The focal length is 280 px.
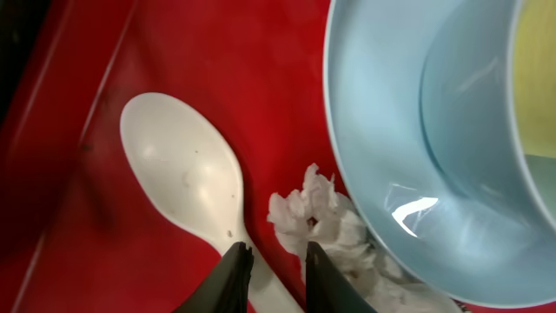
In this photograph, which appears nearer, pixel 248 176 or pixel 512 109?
pixel 512 109

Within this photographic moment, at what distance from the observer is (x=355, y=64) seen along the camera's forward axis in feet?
0.380

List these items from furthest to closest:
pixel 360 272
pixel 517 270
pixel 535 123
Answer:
1. pixel 517 270
2. pixel 360 272
3. pixel 535 123

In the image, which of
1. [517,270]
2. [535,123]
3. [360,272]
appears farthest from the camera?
[517,270]

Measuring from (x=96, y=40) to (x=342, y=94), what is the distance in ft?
0.302

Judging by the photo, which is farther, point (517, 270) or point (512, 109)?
point (517, 270)

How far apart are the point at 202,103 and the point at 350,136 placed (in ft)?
0.197

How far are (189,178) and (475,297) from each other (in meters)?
0.125

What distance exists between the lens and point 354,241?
0.339 feet

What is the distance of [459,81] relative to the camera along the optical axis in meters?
0.098

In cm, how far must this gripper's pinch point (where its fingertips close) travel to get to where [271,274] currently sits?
2.1

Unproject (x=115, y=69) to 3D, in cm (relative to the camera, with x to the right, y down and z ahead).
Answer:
(-5.9, -3.2, 10.2)

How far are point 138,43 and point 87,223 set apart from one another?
0.068m

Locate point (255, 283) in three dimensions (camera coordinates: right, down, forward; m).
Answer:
(-0.009, 0.049, 0.110)

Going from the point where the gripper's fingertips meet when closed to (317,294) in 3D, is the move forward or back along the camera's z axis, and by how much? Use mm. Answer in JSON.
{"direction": "back", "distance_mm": 25}

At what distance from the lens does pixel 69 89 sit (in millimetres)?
94

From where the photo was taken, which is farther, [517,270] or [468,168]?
[517,270]

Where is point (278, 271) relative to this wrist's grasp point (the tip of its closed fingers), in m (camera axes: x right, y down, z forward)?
(0.001, 0.014, 0.022)

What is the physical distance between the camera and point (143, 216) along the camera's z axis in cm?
10.6

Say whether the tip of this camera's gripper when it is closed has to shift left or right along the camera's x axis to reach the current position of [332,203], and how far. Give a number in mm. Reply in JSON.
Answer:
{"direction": "right", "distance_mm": 21}

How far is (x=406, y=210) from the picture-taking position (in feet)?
0.401

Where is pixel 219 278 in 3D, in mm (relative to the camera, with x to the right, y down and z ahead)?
(-14, 29, 68)

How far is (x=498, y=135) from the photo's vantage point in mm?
86

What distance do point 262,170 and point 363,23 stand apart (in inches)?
2.90

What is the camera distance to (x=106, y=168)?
0.102m

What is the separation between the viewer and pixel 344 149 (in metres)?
0.114

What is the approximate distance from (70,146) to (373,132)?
0.115 metres
